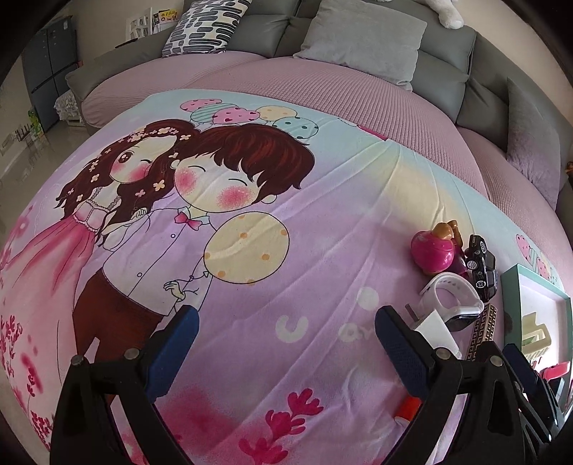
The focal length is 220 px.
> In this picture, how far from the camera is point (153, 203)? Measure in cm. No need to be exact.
That's 18 centimeters.
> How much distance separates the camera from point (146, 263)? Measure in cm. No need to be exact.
Maybe 15 centimeters.
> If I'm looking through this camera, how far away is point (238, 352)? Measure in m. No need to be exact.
Maybe 0.13 meters.
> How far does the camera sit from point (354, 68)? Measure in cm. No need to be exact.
It's roughly 50 centimeters from the lens.
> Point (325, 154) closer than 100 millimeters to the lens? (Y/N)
N
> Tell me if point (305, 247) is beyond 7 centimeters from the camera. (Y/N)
Y
